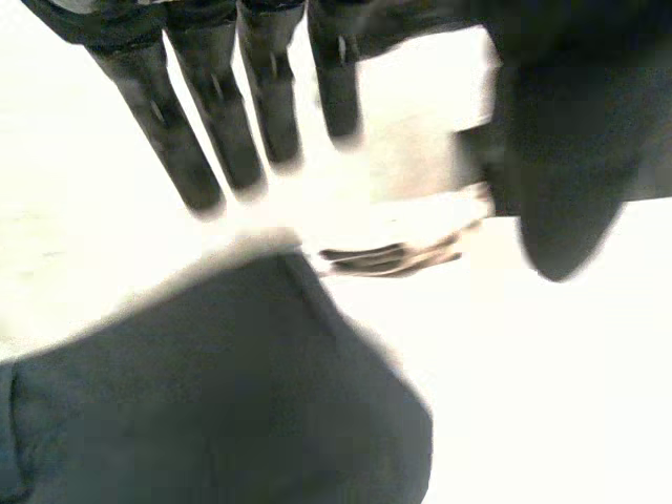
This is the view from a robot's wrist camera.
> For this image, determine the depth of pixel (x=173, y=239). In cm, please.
roughly 73.3 cm
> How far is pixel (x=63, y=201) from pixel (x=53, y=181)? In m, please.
roughly 0.031 m
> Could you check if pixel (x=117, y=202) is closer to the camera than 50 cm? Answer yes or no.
no
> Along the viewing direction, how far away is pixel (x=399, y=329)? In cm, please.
roughly 43.7 cm
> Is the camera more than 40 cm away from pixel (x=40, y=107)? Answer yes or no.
yes
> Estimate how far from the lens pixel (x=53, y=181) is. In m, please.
roughly 0.593 m
